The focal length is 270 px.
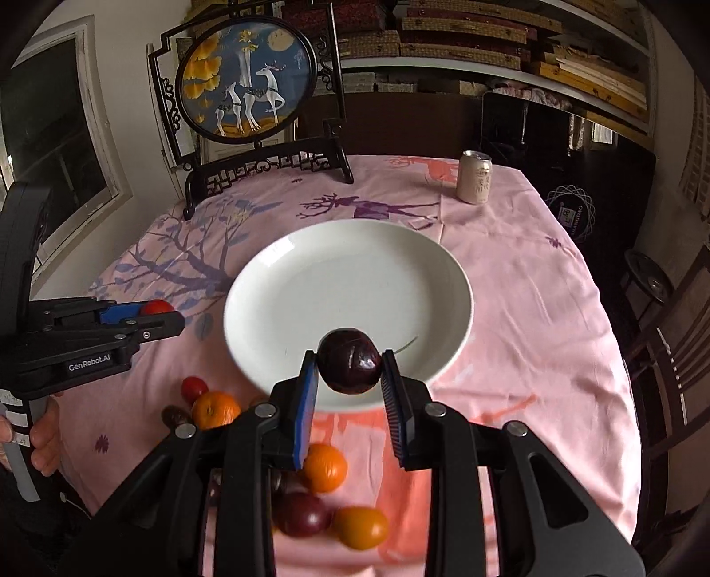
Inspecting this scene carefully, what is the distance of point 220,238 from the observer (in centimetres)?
43.8

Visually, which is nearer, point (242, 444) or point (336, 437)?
point (242, 444)

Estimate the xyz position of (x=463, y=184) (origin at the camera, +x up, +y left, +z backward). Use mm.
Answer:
(192, -204, -444)

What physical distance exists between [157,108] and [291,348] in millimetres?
1588

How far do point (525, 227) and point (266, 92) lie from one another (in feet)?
1.864

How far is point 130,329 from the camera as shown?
0.404 feet

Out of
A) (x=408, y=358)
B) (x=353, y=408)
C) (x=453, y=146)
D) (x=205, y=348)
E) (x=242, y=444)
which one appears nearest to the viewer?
(x=242, y=444)

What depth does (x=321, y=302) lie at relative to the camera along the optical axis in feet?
0.990

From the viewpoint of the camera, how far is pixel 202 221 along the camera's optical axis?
0.502 meters

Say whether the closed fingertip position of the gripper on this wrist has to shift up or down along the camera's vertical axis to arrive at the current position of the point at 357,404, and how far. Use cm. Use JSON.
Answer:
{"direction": "down", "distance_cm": 4.9}

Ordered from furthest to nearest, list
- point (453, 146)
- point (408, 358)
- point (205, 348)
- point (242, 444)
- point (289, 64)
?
point (453, 146) > point (289, 64) > point (205, 348) > point (408, 358) > point (242, 444)

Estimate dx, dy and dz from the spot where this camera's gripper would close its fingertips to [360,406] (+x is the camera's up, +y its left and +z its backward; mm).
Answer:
(-49, -5, -58)

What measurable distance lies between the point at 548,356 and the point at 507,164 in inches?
41.17

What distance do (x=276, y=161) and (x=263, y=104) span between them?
14.2cm

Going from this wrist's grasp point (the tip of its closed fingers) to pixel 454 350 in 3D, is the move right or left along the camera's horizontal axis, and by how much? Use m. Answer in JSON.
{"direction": "right", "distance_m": 0.085}

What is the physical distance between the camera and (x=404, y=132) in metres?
1.040

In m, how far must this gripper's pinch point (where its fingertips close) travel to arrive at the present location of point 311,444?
0.089

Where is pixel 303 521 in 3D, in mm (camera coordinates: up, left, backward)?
(-149, 31, -127)

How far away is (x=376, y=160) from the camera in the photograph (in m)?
0.646

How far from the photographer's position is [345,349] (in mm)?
112

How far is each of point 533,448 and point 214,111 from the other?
67.3 centimetres

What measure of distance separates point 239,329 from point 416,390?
0.715 feet

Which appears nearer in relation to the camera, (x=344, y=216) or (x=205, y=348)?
(x=205, y=348)

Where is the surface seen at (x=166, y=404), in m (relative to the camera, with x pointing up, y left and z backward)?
(-0.121, 0.196, -0.222)

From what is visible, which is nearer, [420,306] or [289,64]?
[420,306]

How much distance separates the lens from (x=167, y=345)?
27.6 centimetres

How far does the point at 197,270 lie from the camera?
380 millimetres
